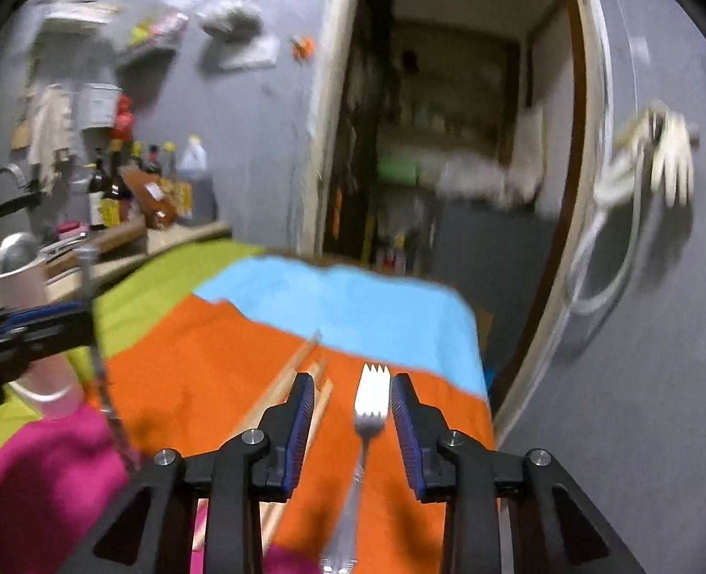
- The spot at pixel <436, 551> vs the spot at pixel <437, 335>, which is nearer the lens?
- The spot at pixel <436, 551>
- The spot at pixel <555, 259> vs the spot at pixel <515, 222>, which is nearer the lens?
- The spot at pixel <555, 259>
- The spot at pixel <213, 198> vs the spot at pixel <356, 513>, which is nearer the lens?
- The spot at pixel <356, 513>
